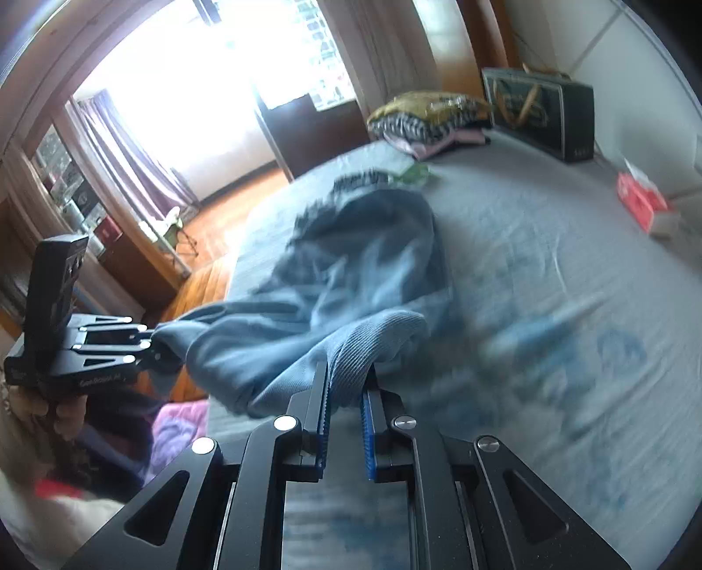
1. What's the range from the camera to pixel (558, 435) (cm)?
Depth: 15 centimeters.
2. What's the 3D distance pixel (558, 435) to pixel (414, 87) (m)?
Close to 1.78 meters.
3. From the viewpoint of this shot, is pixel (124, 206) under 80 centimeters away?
Nope.
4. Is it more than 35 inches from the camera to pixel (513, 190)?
Nope.
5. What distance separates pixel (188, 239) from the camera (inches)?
The camera is 103 inches from pixel (188, 239).
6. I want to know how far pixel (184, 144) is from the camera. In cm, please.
About 295 centimeters.
